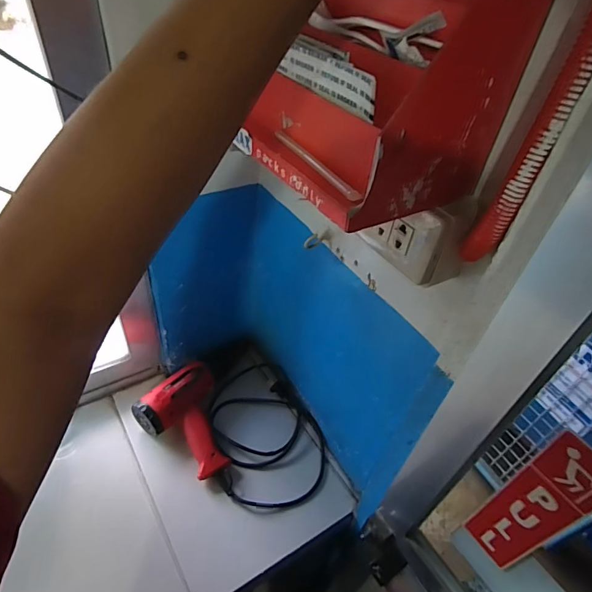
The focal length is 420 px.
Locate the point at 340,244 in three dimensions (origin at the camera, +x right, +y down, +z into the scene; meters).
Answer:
(0.057, -0.066, 0.544)

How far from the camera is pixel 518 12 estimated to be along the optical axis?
0.268 m

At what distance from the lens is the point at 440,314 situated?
438 millimetres

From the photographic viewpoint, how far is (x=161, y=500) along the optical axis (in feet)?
2.160

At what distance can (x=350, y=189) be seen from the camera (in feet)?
0.998

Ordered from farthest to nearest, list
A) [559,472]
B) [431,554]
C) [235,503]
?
[235,503] → [431,554] → [559,472]

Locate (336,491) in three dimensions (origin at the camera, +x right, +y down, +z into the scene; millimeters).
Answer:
(69, 336, 702)

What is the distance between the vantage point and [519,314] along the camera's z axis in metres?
0.291

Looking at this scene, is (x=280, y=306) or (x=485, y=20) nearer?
(x=485, y=20)

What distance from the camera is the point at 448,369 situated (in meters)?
0.405

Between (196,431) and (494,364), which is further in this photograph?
(196,431)

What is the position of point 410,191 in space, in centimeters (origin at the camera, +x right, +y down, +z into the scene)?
(8.3, -7.6, 31.2)

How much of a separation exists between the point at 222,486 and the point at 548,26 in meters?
0.698

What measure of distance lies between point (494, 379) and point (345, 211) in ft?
0.573

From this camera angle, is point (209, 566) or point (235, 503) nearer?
point (209, 566)

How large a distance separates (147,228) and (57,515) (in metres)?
0.617

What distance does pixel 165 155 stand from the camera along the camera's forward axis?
195 mm

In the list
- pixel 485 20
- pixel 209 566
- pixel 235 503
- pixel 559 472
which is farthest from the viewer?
pixel 235 503

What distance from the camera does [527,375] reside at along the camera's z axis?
300mm

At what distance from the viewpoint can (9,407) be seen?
168 millimetres

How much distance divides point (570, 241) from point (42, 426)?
0.978ft

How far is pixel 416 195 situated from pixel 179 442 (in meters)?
0.621

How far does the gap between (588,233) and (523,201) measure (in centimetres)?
6.3
